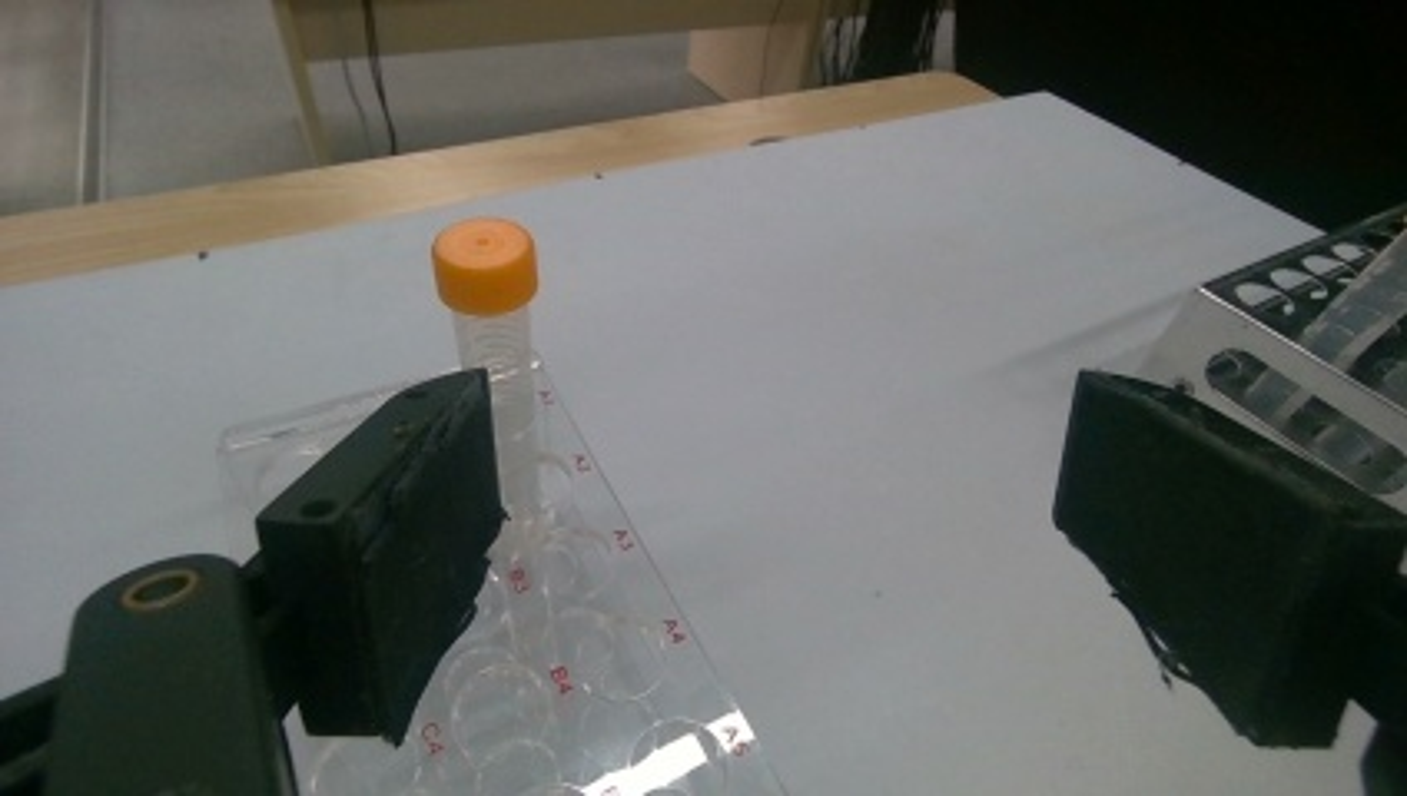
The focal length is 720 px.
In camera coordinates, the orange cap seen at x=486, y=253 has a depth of 0.15 m.
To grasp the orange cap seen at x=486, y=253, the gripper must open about 0.02 m.
